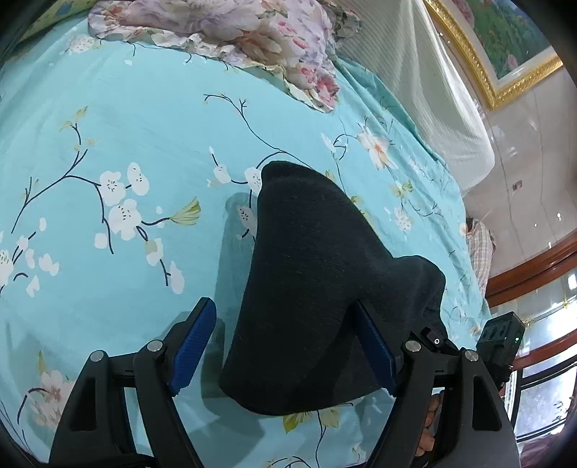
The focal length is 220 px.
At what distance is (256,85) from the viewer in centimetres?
24.7

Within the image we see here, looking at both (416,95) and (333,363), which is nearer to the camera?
(333,363)

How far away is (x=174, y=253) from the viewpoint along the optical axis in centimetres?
13.4

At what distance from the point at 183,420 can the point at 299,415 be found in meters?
0.09

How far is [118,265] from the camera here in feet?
0.35

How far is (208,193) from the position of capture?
0.17m

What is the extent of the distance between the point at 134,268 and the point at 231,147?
13.9 centimetres

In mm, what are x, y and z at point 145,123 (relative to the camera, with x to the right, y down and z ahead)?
(-121, -105, 146)

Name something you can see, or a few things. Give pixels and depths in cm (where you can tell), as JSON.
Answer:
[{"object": "black pants", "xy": [306, 288], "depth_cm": 11.2}, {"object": "turquoise flowered bedsheet", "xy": [144, 125], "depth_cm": 14.5}, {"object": "pink flowered cloth", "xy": [252, 32]}]

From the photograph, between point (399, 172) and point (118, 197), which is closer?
point (118, 197)

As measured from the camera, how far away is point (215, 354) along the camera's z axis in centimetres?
12.4

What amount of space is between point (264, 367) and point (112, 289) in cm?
9.8

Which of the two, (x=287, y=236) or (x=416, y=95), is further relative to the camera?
(x=416, y=95)

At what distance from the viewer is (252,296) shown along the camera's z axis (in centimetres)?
11.8

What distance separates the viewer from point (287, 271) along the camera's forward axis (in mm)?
116

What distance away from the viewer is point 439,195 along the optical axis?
1.930 feet

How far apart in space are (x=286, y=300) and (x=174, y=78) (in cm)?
25.5

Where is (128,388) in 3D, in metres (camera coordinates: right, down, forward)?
(-0.089, 0.084, 0.084)
